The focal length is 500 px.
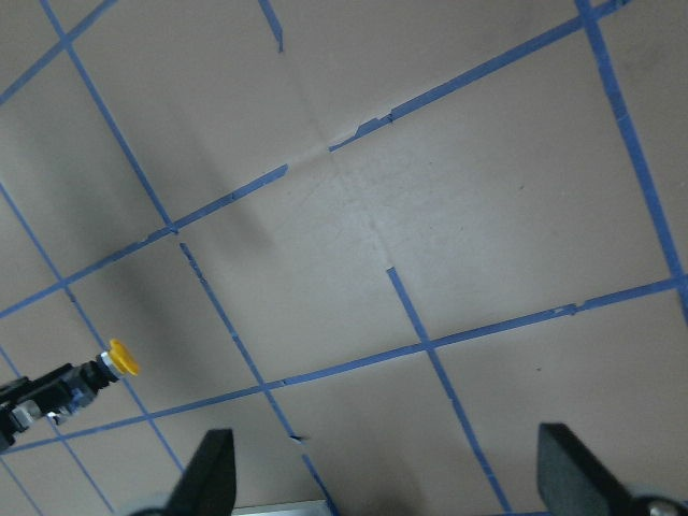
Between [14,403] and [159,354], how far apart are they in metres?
0.258

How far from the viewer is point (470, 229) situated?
49.1 cm

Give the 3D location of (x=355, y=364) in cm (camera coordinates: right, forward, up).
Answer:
(1.1, 60.2, -12.9)

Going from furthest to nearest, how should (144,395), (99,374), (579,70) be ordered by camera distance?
(144,395)
(99,374)
(579,70)

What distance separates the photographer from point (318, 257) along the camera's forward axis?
563 mm

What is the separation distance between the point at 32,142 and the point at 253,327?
375 millimetres

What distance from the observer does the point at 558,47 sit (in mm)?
408

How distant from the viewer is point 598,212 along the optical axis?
445mm

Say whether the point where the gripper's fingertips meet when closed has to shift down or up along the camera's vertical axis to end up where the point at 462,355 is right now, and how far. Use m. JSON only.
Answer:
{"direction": "down", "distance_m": 0.049}

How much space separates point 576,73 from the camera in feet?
1.346

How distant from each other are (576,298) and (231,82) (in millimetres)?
408

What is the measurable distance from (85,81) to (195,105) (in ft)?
0.494

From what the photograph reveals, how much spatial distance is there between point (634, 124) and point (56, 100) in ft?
2.060

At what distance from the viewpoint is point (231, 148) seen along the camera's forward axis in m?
0.548

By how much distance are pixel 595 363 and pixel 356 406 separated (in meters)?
0.279

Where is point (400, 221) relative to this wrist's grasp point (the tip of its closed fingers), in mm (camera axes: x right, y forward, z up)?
(44, 353, 95)

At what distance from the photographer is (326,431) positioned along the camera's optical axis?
0.660m

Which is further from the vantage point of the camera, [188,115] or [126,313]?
[126,313]

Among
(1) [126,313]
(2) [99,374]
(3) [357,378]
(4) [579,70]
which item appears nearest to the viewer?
(4) [579,70]

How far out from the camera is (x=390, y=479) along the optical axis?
65.2 centimetres

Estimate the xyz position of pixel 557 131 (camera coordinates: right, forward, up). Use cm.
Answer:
(18.2, 43.2, 10.9)

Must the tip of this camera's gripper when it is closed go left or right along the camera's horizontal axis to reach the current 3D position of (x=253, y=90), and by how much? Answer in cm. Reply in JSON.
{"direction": "left", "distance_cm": 10.7}

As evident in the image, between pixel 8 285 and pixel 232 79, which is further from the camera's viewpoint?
pixel 8 285

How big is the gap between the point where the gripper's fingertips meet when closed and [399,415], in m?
0.470

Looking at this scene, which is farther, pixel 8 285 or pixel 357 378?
pixel 8 285

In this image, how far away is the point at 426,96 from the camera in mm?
458

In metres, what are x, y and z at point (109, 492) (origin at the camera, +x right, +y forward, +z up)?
(-0.433, 0.910, -0.429)
